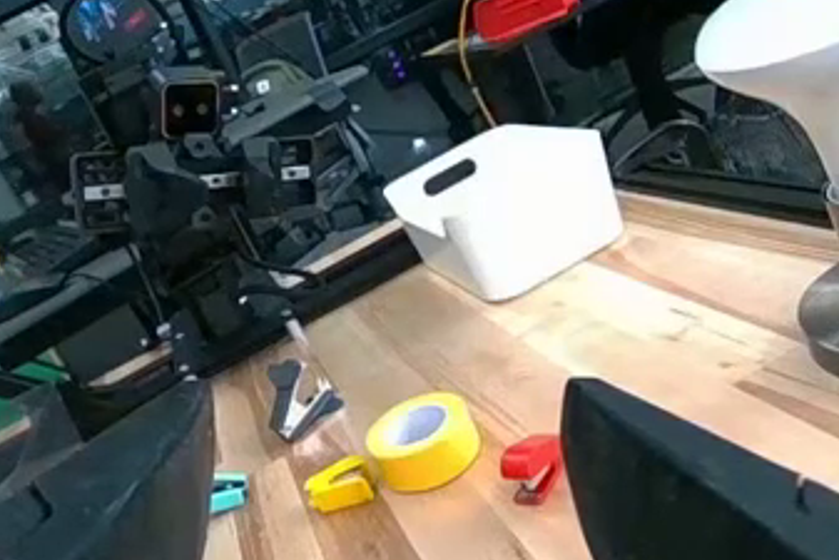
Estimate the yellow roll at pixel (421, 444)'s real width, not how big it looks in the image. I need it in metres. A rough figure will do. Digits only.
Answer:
0.06
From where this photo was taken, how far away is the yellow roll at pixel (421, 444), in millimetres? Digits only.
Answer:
435
